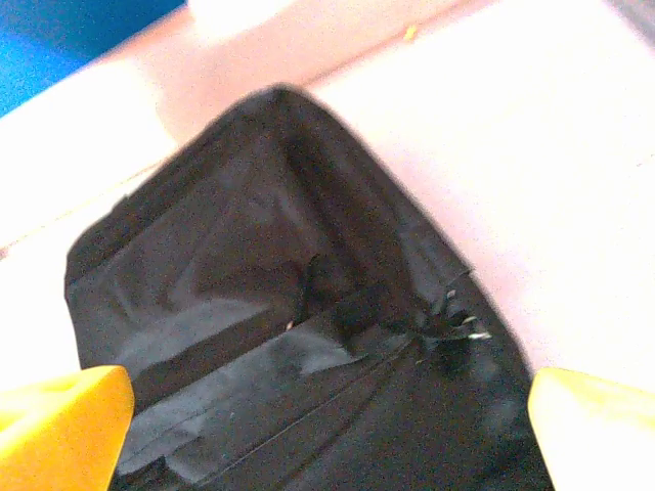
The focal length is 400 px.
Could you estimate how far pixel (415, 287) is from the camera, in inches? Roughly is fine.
11 inches
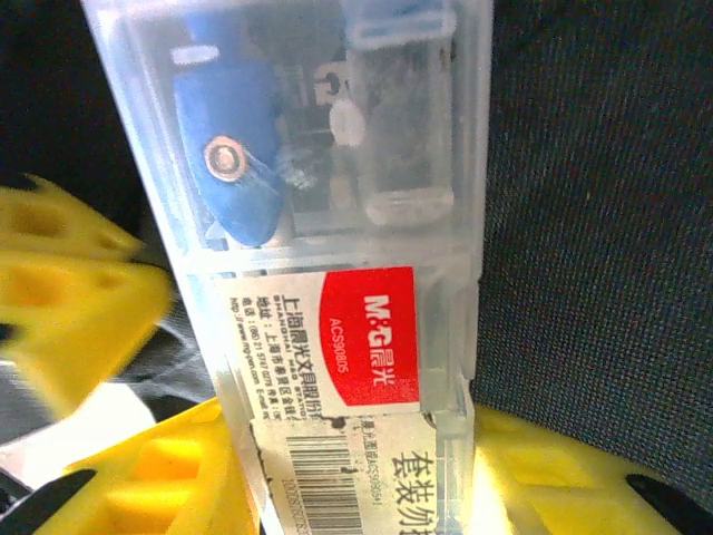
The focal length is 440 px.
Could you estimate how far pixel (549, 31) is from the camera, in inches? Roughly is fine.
4 inches
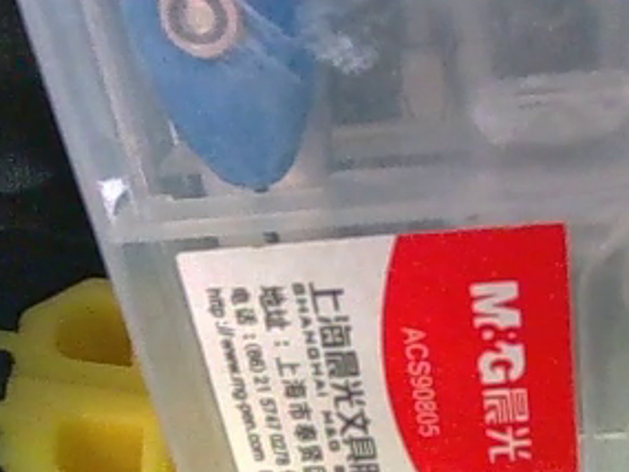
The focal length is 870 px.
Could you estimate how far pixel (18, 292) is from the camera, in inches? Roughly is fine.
5 inches
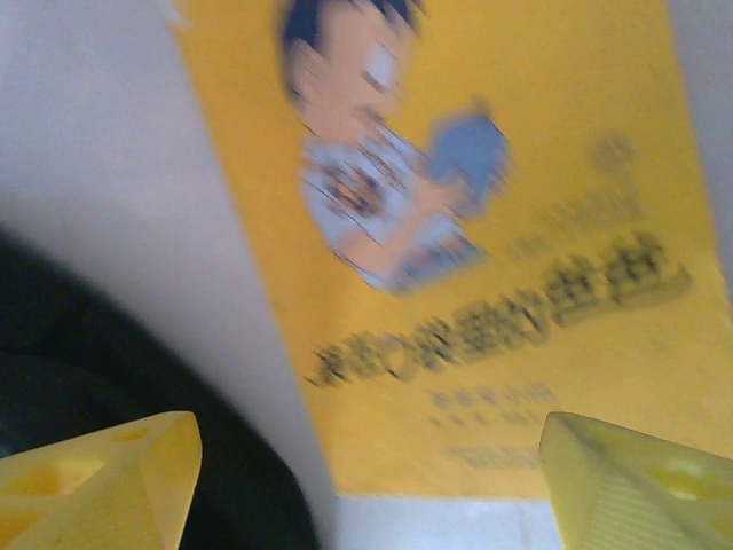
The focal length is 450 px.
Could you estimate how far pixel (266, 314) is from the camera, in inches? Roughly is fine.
8 inches
